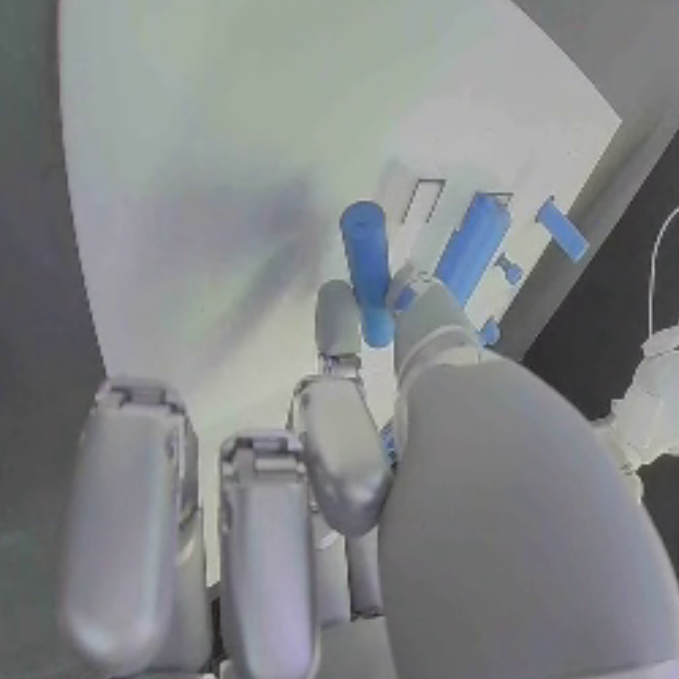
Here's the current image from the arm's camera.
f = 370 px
[request] Which has the larger distance to the camera, the point at (365,93) or the point at (520,161)?
[reply] The point at (520,161)
[request] I want the depth gap: how far behind the point at (291,36) is the point at (585,47)?
[reply] 7.3 cm
[request] For my depth test, please say which of the point at (99,316) and the point at (378,387) is the farther object.
[reply] The point at (378,387)
[request] What is the distance between the camera and the point at (490,207)?
[reply] 16.1 cm
